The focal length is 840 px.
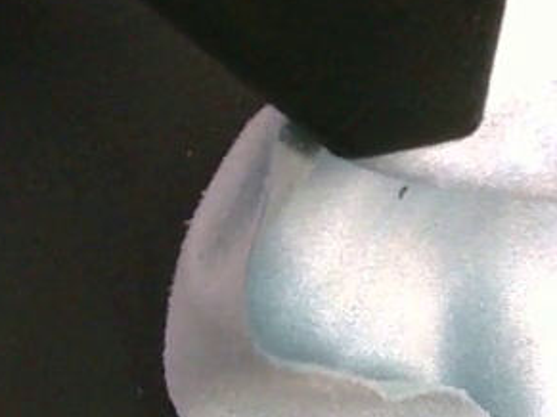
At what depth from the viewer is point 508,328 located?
107 millimetres

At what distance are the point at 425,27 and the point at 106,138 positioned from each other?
92mm

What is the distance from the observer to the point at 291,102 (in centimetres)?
5.7

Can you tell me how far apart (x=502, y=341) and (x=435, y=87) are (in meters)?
0.058

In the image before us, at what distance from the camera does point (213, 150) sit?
0.136m

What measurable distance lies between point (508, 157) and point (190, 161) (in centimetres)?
7.5

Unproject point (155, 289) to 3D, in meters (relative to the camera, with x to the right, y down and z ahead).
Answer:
(-0.017, 0.012, 0.132)

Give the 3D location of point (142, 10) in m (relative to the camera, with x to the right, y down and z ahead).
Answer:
(-0.022, -0.033, 0.143)

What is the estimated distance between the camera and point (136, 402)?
0.129m

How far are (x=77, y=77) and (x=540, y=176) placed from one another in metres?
0.092

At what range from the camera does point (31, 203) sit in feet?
0.455

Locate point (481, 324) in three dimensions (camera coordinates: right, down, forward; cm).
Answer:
(2.6, 1.5, 10.5)

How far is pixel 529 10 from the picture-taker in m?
0.063

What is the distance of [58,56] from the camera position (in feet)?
0.472

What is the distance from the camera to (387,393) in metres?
0.089

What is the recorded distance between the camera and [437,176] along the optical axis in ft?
0.222

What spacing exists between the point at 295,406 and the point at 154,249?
50mm
